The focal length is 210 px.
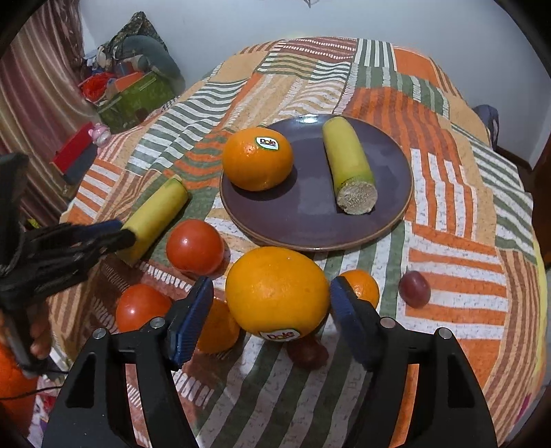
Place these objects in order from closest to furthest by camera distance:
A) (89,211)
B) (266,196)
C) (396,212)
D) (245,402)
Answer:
(245,402), (396,212), (266,196), (89,211)

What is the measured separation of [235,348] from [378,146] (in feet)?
0.753

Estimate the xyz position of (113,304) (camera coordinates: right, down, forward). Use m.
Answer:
(-0.152, 0.074, 0.156)

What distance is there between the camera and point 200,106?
35.5cm

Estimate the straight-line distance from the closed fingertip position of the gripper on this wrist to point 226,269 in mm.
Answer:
50

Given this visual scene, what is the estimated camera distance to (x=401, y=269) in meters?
0.136

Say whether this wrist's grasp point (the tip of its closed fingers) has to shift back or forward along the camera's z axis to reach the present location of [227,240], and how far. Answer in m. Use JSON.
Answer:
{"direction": "forward", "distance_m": 0.052}

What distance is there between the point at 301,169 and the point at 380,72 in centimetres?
34.1

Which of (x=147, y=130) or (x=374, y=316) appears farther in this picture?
(x=147, y=130)

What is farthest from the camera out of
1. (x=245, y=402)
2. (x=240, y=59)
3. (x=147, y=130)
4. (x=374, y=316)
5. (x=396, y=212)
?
(x=240, y=59)

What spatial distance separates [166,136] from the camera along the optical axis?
1.010ft

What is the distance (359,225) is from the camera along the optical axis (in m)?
0.158

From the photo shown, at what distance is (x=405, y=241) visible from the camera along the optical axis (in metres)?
0.146

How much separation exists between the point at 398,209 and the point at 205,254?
15.5 centimetres

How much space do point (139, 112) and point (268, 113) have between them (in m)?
1.004

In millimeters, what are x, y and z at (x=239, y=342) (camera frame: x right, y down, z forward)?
(-20, 77, 129)

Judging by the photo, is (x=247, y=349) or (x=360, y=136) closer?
(x=247, y=349)

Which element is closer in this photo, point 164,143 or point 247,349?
point 247,349

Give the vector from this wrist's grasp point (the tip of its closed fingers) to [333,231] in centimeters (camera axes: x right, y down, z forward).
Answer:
(4.9, -3.5, 3.3)

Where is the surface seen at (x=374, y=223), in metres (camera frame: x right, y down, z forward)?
(0.082, -0.004, 0.153)

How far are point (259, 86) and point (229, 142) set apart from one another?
9.99 inches

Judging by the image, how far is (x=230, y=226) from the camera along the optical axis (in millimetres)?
189

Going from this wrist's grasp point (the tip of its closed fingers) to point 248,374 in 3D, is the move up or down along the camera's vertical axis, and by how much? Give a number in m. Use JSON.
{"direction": "down", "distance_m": 0.056}

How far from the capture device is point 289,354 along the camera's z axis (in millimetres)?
115

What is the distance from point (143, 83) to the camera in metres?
1.007

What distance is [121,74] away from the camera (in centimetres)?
87.0

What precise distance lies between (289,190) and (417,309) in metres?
0.154
